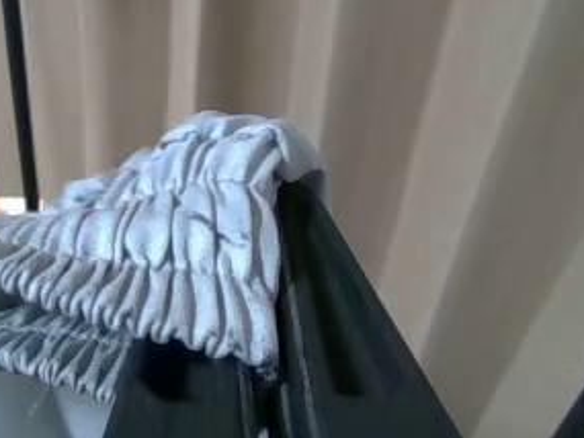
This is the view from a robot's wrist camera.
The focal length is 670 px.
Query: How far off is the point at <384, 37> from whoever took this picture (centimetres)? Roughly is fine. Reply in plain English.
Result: The distance from the camera to the point at <384, 37> is 67 cm.
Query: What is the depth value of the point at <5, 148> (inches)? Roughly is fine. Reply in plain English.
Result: Looking through the camera, the point at <5, 148> is about 48 in away.
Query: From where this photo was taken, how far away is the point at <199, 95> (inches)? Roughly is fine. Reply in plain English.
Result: The depth of the point at <199, 95> is 34 in.
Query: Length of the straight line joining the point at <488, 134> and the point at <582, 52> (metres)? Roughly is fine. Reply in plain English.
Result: The direct distance between the point at <488, 134> and the point at <582, 52> works out to 0.12 m.
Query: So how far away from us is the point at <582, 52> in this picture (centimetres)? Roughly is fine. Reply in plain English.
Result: In camera coordinates, the point at <582, 52> has a depth of 61 cm.
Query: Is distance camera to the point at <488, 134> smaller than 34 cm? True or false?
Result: False.
